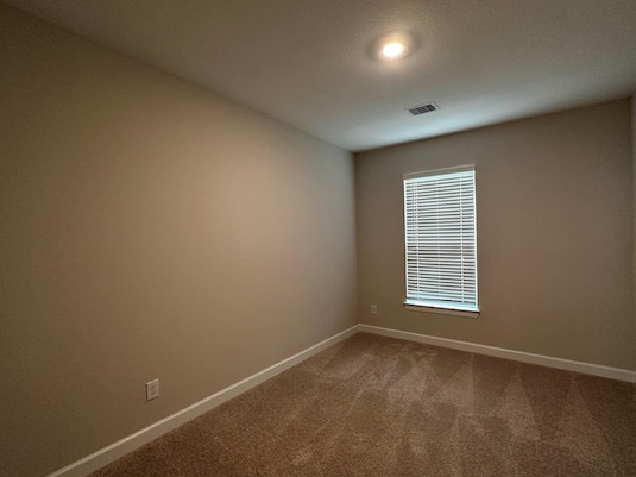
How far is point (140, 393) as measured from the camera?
2017mm

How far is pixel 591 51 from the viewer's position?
1.96m

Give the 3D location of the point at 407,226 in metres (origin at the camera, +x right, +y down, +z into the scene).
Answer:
(1.14, -0.16, 3.93)

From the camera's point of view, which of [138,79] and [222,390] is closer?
[138,79]

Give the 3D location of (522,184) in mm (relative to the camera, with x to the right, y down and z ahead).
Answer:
(2106, -553, 3162)

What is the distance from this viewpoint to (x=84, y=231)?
5.84 feet

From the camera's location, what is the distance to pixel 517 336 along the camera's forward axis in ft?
10.5

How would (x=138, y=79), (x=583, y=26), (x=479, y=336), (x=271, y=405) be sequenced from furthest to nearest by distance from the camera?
(x=479, y=336), (x=271, y=405), (x=138, y=79), (x=583, y=26)

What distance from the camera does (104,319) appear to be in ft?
6.08

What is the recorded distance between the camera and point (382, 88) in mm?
2440

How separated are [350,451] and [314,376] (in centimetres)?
107

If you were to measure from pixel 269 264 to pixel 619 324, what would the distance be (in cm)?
320

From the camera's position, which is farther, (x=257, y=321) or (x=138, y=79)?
(x=257, y=321)

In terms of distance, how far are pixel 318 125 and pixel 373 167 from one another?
1.21 meters

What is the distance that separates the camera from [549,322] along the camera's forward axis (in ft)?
9.98

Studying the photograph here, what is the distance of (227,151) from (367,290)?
2633mm

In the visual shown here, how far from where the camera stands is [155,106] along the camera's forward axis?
2112 millimetres

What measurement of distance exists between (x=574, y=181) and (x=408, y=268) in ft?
6.18

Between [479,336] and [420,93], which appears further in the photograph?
[479,336]

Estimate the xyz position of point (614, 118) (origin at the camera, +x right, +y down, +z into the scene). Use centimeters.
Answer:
(263, -107, 273)

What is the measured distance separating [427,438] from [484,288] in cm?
194

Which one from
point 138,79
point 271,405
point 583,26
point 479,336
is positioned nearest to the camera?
point 583,26

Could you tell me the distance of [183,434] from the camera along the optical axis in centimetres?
211
